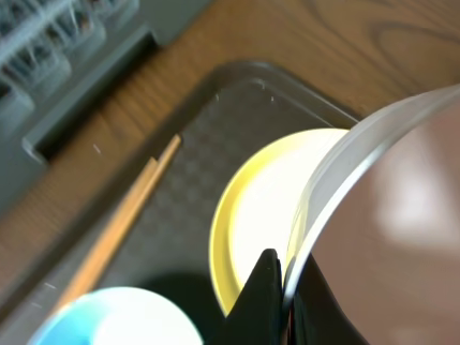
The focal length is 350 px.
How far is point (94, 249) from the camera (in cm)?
27.7
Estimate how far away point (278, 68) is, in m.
0.337
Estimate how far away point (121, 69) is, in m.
0.322
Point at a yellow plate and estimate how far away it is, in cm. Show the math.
Position in the image: (258, 199)
Edges: (220, 306), (297, 133)
Apparent size = sqrt((297 - 220)^2 + (306 - 133)^2) = 189 px
Physical size: about 14.6 cm
Distance = focal length * physical size / apparent size = 350 * 14.6 / 189 = 27.0 cm
